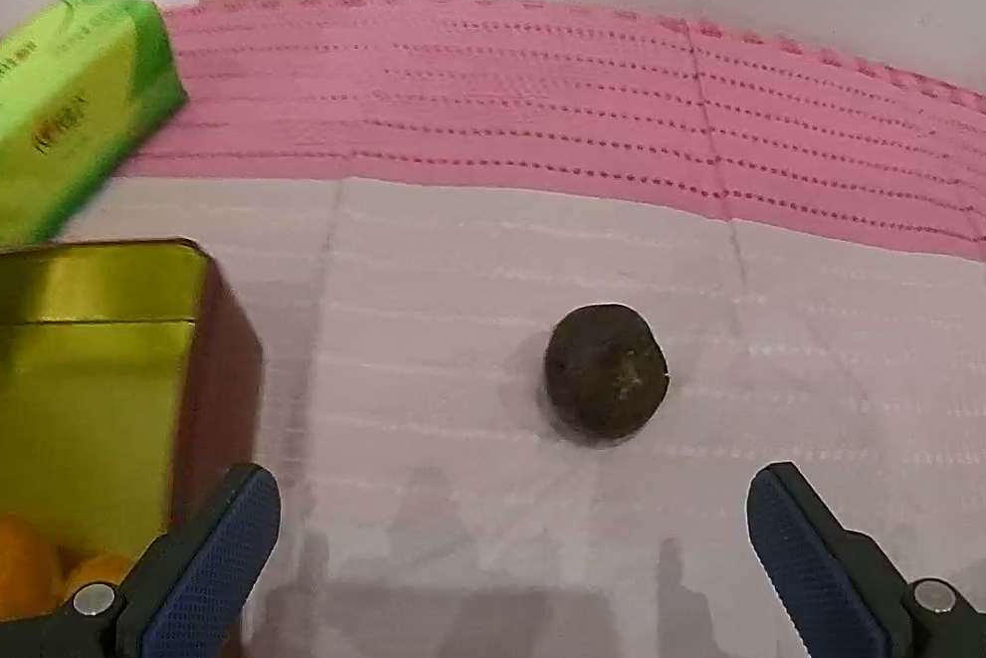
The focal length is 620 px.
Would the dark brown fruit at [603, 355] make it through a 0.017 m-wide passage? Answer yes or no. no
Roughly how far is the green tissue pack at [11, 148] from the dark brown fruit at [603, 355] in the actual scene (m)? roughly 0.238 m
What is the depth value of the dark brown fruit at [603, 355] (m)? roughly 0.169 m
